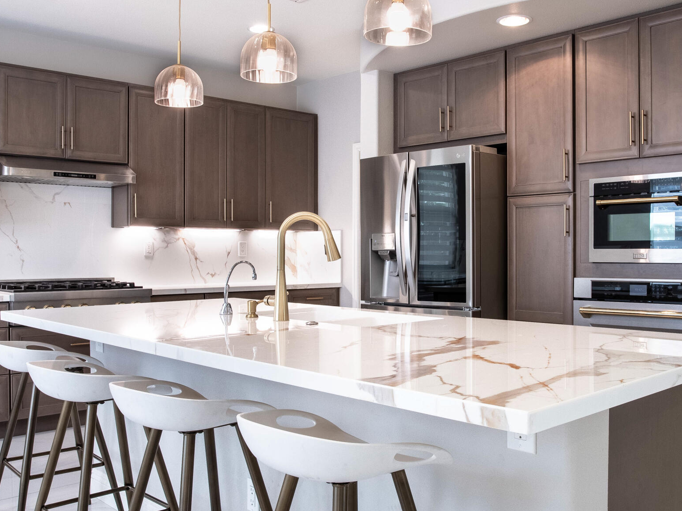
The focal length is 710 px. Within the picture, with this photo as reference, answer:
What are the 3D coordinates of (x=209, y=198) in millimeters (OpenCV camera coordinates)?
(-972, -425, 5417)

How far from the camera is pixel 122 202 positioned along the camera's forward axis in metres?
5.13

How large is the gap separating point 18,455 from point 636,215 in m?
3.53

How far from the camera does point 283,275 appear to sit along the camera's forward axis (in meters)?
2.54

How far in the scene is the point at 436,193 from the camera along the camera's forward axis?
4.23 meters

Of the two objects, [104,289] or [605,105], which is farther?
[104,289]

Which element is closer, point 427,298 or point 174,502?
point 174,502

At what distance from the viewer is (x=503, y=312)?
4211 millimetres

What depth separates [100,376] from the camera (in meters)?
2.32

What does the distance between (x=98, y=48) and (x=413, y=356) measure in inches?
170

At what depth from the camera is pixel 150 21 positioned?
4.63m

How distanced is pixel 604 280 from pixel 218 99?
3.18 metres

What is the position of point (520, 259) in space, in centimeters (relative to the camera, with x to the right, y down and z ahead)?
(104, 2, 407)

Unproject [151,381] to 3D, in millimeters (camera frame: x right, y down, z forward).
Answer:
(-568, 381, 2212)

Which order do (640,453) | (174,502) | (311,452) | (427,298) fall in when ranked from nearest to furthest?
1. (311,452)
2. (640,453)
3. (174,502)
4. (427,298)

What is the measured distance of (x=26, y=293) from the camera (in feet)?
14.2

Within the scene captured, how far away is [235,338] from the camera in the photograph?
2116 millimetres

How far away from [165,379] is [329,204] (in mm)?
3168

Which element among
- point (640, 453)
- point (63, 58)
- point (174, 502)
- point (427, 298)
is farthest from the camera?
point (63, 58)

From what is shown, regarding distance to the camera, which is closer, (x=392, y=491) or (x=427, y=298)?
(x=392, y=491)

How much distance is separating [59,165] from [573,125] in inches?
126

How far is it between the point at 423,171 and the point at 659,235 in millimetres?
1448

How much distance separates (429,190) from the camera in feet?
14.0
